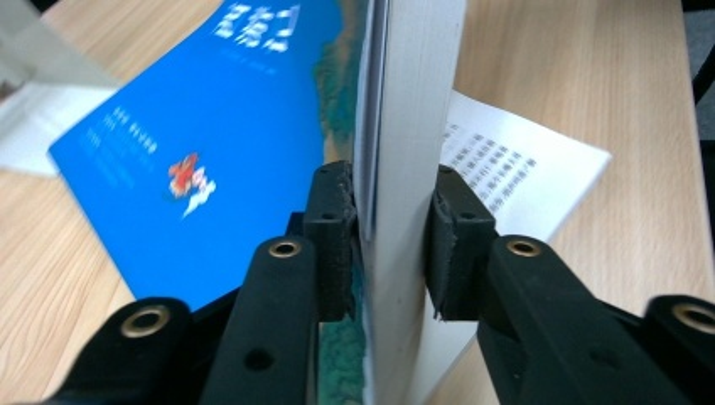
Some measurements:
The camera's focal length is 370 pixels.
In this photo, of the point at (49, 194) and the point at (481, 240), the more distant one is the point at (49, 194).
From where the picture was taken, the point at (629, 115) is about 17.0 centimeters away.
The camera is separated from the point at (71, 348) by 16.9 centimeters.
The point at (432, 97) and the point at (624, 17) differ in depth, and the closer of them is the point at (432, 97).
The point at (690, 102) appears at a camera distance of 16.7 centimeters.
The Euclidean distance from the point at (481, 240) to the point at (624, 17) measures 21.3 centimeters.
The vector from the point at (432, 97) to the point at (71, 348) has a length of 19.7 centimeters.
